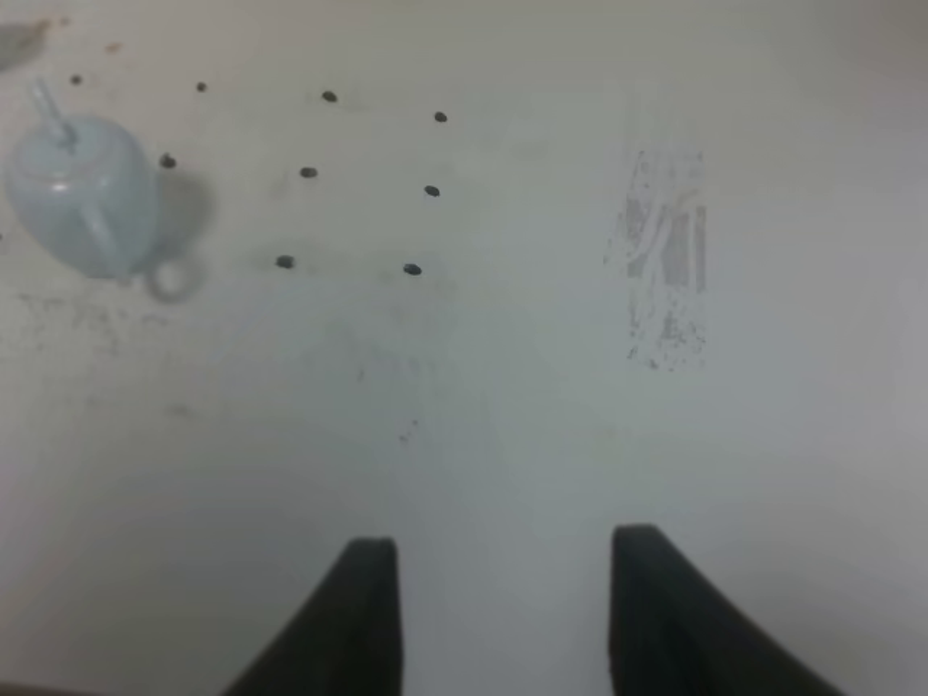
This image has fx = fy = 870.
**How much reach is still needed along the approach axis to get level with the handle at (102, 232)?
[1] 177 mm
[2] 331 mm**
2

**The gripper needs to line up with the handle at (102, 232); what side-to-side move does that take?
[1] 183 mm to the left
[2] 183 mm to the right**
1

